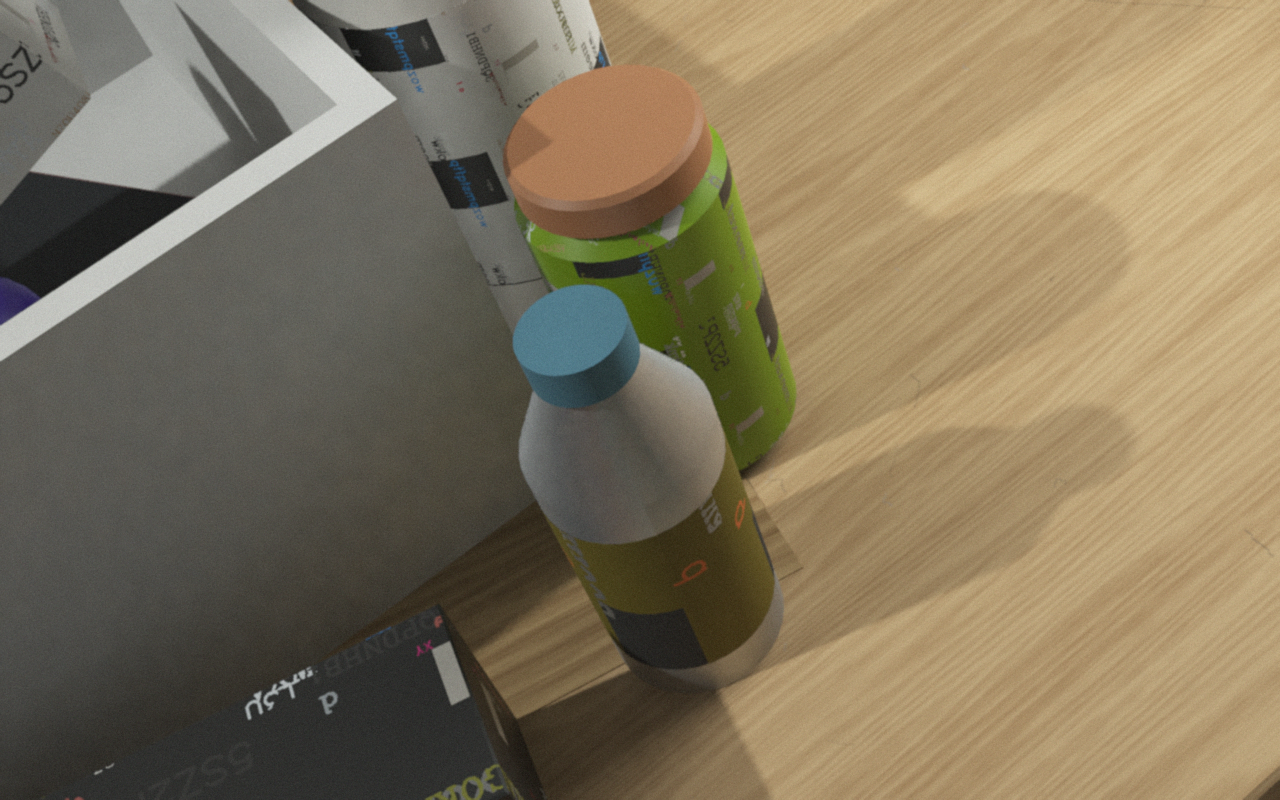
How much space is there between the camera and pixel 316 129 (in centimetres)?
43.9

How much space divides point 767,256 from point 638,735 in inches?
7.73

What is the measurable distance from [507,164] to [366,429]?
0.09 metres

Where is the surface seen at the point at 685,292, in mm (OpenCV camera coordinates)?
(13, -31, 474)

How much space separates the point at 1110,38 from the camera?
63.0 centimetres

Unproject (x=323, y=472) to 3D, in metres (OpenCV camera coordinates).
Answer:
(-0.096, 0.022, 0.498)

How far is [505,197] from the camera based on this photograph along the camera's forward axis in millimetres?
540

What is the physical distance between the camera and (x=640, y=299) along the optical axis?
47.2cm

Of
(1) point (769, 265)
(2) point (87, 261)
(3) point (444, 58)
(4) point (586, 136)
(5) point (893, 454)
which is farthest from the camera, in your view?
(2) point (87, 261)

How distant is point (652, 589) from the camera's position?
45.3 cm

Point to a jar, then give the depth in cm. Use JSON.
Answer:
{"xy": [655, 234], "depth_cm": 45.8}

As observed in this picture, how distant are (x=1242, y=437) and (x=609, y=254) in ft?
0.68

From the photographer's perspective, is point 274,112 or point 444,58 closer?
point 444,58

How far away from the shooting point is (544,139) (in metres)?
0.47

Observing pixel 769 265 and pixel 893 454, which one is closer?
pixel 893 454

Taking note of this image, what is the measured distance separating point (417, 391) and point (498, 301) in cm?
8.8

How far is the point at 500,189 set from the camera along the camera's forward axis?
0.54 meters

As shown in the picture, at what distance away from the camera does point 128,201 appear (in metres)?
0.71
